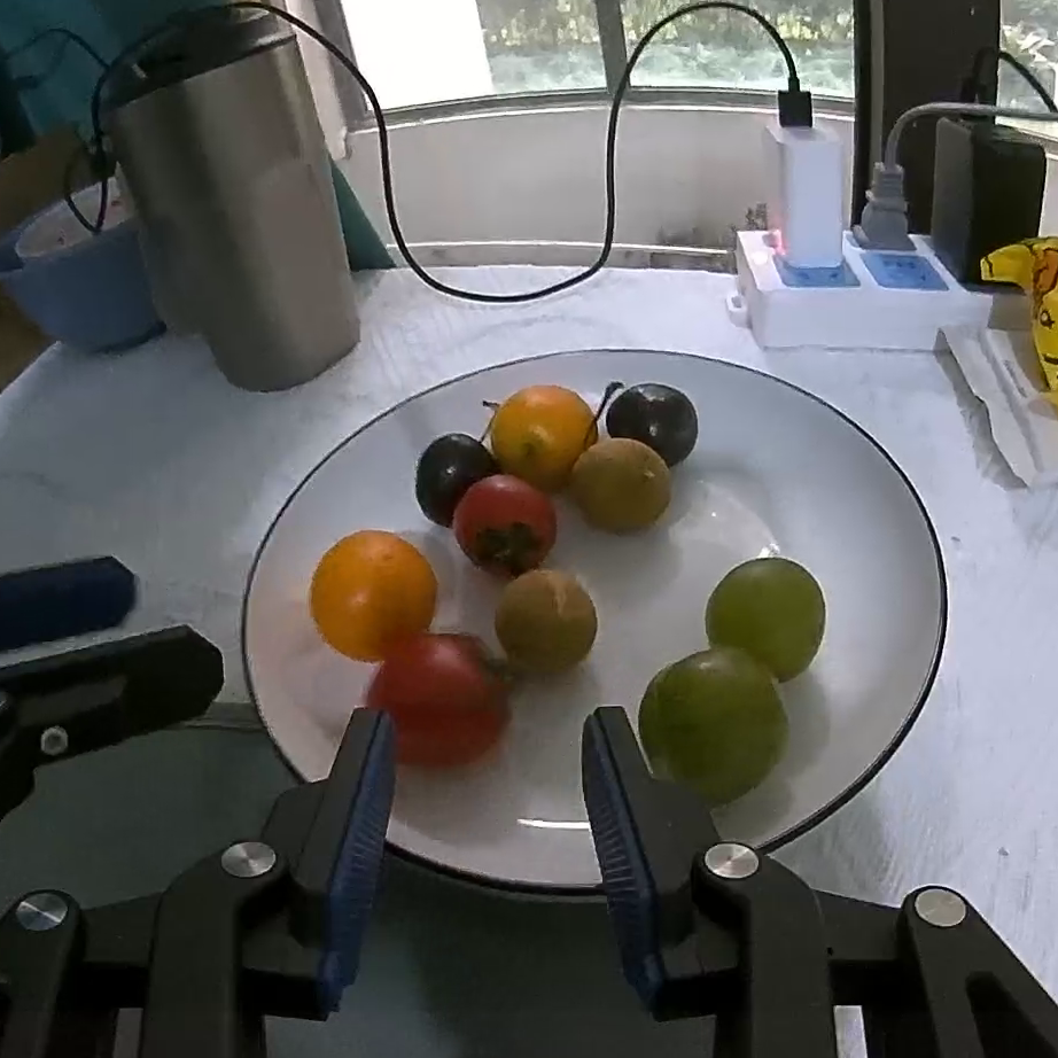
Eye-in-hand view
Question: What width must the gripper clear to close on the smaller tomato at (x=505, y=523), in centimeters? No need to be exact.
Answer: about 3 centimeters

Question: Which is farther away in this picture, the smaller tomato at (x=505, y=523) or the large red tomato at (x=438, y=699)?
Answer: the smaller tomato

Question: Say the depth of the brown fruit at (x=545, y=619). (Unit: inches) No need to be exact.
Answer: about 6 inches

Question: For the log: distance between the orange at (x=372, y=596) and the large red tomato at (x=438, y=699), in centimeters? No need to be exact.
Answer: about 3 centimeters

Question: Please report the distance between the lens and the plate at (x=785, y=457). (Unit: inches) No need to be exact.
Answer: about 8 inches

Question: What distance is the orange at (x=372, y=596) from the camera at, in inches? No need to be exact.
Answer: about 6 inches

